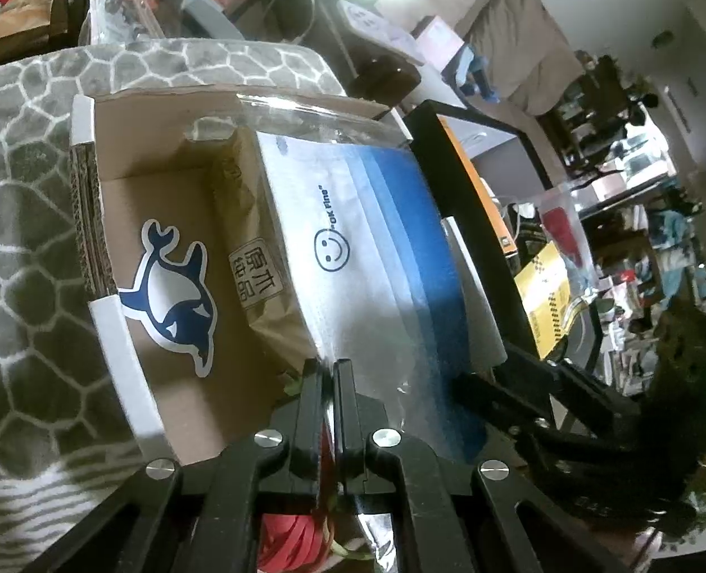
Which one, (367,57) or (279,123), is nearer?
(279,123)

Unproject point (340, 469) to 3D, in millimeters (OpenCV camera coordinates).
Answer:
(-2, 43, 74)

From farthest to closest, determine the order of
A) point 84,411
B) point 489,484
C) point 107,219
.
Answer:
point 107,219, point 84,411, point 489,484

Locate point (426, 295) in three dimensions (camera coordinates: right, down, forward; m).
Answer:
(0.033, 0.004, 0.156)

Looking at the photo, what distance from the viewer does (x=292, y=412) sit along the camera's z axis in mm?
92

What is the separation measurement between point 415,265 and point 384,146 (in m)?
0.075

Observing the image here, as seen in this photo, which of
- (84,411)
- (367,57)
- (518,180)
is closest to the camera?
(84,411)

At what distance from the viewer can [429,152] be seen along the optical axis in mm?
265

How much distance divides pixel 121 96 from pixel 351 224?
4.23 inches

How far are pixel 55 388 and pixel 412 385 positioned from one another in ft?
0.510

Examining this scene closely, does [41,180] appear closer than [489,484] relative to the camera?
No

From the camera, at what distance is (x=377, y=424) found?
8.9 centimetres

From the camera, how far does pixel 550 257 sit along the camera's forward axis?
34.9 centimetres

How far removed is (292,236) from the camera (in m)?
0.125

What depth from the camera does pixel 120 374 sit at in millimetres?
74

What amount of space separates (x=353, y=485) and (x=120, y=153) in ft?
0.517

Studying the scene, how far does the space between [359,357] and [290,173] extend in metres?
0.077

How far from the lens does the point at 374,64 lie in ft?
1.310

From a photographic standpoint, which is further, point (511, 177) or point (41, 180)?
point (511, 177)

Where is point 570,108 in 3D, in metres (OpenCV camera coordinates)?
(1.526, -1.210, 1.819)

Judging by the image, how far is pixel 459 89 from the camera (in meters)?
0.891

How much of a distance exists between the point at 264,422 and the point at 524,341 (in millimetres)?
204

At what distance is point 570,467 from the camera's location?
0.111m
